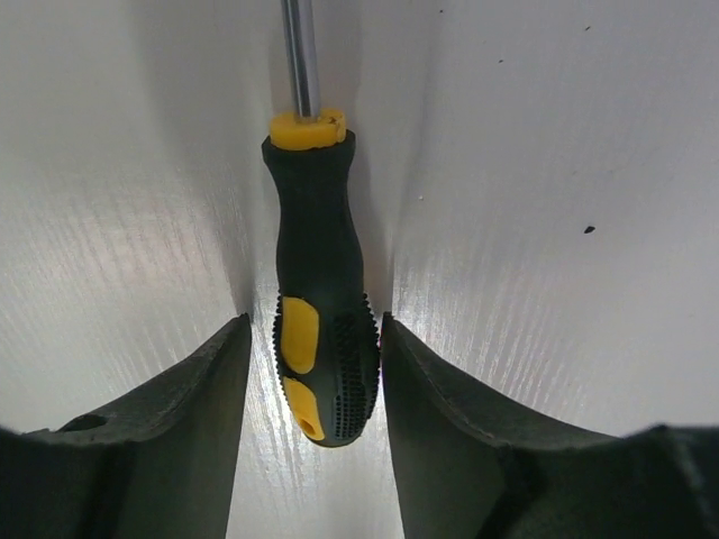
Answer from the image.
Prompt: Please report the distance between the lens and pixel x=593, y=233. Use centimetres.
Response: 13.8 cm

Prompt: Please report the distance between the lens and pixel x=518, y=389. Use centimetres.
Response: 17.9 cm

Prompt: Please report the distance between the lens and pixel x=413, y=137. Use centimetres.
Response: 11.7 cm

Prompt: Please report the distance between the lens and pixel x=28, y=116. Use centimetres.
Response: 10.6 cm

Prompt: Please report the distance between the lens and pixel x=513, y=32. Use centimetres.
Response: 10.4 cm

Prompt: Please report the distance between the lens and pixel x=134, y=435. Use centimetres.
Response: 5.9 cm

